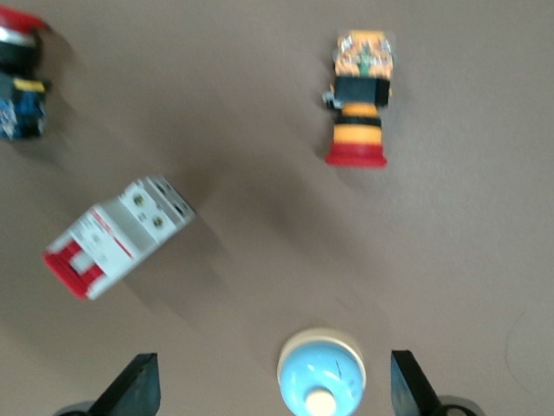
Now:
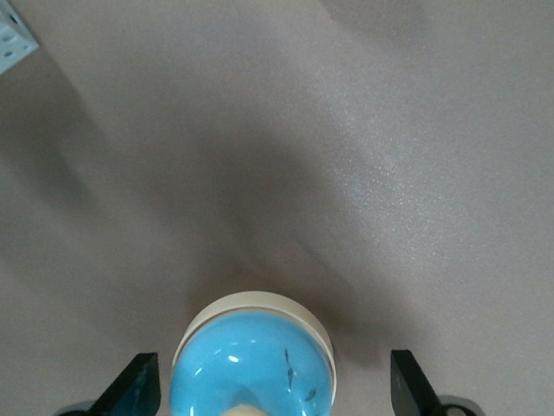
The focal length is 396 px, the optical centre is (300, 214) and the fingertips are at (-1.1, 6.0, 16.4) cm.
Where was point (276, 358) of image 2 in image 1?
[332, 365]
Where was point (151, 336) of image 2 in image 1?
[265, 357]
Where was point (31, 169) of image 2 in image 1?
[194, 274]
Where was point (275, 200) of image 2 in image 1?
[325, 279]
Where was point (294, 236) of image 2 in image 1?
[336, 297]
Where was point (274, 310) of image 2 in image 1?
[329, 341]
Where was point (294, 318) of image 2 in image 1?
[340, 344]
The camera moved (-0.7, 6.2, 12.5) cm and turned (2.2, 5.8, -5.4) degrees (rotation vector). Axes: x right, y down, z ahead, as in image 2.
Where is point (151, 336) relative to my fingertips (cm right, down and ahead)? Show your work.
In image 1: (265, 357)
Lens distortion: small
Without the rotation = (265, 357) rotated by (-2.2, -5.8, 5.4) degrees = (209, 371)
Parallax in x = 209 - 151 = 58 px
Pixels from centre = 209 - 300 = -91 px
Depth = (focal length × move right - pixels from centre × move ahead) / parallax = (396 × (-0.7) - (-91) × 12.5) / 58 = (-277.2 - (-1137.5)) / 58 = 860.3 / 58 = 14.8 cm
Right of the camera = (x - centre x) × depth / focal length = (151 - 300) × 14.8 / 396 = -5.6 cm
Down from the camera = (y - centre y) × depth / focal length = (336 - 214) × 14.8 / 396 = 4.6 cm
Offset = (right, down, depth) - fingertips = (-5.6, 4.6, 14.8) - (-1.1, 6.0, 16.4) = (-4.5, -1.4, -1.6) cm
Between the fingers? maybe
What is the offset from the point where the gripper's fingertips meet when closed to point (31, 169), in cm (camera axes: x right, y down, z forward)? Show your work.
In image 1: (194, 274)
Lens distortion: small
Without the rotation = (194, 274) rotated by (-2.2, -5.8, 5.4) degrees = (143, 279)
Parallax in x = 143 - 31 = 112 px
Pixels from centre = 143 - 300 = -157 px
Depth = (focal length × move right - pixels from centre × move ahead) / parallax = (396 × (-0.7) - (-157) × 12.5) / 112 = (-277.2 - (-1962.5)) / 112 = 1685.3 / 112 = 15.0 cm
Right of the camera ≈ -10.4 cm
Down from the camera ≈ -1.7 cm
Offset = (right, down, depth) - fingertips = (-10.4, -1.7, 15.0) - (-1.1, 6.0, 16.4) = (-9.3, -7.7, -1.4) cm
Between the fingers? no
